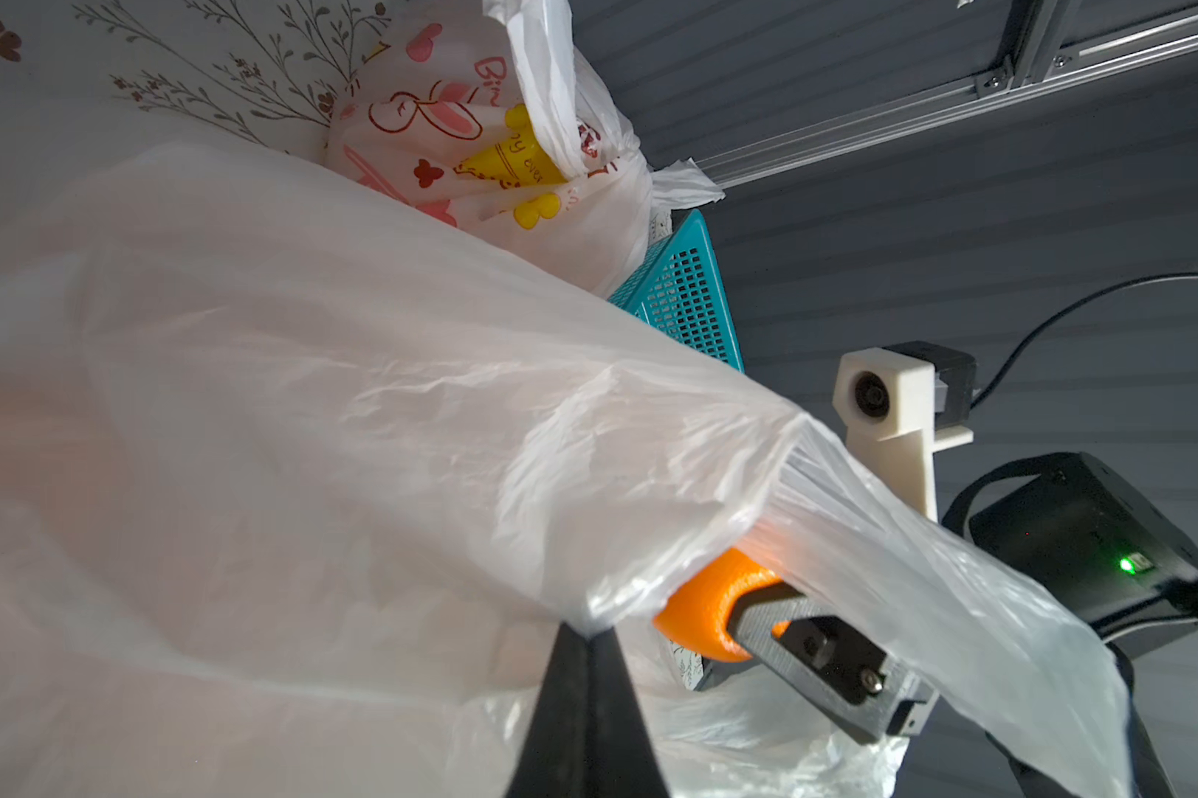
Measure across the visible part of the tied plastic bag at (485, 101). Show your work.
Actual size ~ 22.9 cm
Endpoints: (402, 7), (632, 269)
Size in pixels = sqrt((632 - 402)**2 + (269 - 7)**2) = 349 px
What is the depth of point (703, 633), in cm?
17.3
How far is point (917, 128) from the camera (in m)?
0.647
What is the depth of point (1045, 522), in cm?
21.6
